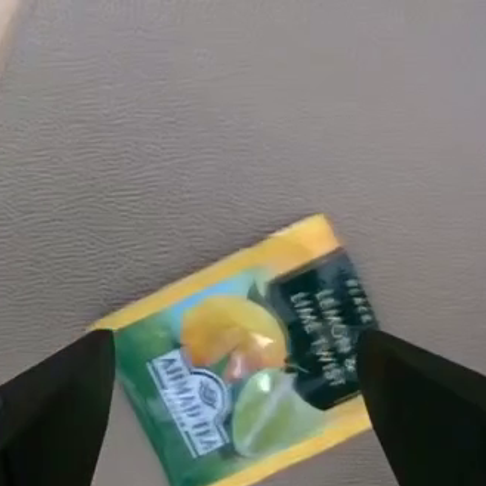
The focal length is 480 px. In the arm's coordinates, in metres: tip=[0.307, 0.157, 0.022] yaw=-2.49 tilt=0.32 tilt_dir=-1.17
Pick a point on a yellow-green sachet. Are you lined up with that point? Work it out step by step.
Yellow-green sachet: pixel (253, 359)
Spot straight below the gripper: (224, 333)
Gap right in the image ~ 0.009 m
Gap up in the image ~ -0.008 m
Image right, in the arm's axes = (cos(yaw), sin(yaw)) = (cos(-2.49), sin(-2.49)) = (-0.795, -0.606)
Image up, in the arm's axes = (-sin(yaw), cos(yaw)) = (0.606, -0.795)
Move = gap right * image right + gap up * image up = 0.009 * (-0.795, -0.606) + (-0.008) * (0.606, -0.795) = (-0.012, 0.001) m
New position = tip + move = (0.307, 0.157) + (-0.012, 0.001) = (0.295, 0.158) m
Length of the move = sqrt((-0.012)**2 + 0.001**2) = 0.012 m
Lined up (within 0.02 m)? 0.012 < 0.02, so yes
